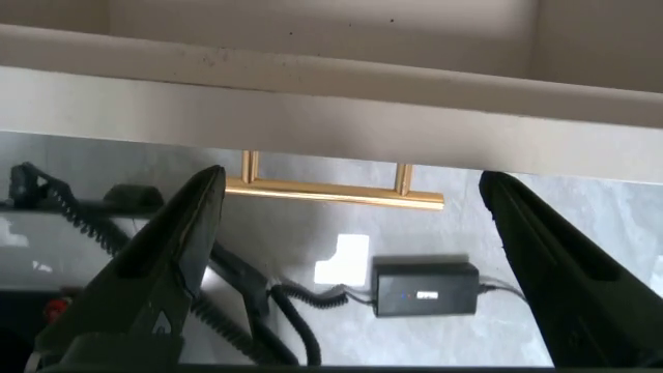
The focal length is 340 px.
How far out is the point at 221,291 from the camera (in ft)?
1.45

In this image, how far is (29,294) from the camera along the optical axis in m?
0.42

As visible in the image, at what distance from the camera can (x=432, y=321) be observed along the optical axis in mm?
759

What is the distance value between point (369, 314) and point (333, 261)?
0.15 m

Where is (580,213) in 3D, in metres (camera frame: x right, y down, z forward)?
(0.554, 0.063, 0.740)

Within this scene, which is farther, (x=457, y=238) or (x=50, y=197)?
(x=457, y=238)

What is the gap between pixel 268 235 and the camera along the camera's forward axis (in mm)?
701

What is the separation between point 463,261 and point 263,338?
47.2 cm

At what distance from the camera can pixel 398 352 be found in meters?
0.77

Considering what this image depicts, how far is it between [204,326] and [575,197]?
2.548ft

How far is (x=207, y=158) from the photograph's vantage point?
26.19 inches

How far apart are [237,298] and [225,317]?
0.03 m

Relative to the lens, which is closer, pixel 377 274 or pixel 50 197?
pixel 50 197

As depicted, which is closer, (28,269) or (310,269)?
(28,269)

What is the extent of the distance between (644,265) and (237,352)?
907 millimetres

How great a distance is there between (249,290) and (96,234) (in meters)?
0.19

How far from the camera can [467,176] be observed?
2.299ft

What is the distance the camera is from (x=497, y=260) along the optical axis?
0.74m

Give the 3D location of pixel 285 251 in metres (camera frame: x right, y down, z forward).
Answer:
(-0.093, 0.137, 0.708)

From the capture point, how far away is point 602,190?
734 millimetres

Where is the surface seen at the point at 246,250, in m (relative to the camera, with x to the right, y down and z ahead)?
(-0.174, 0.134, 0.701)
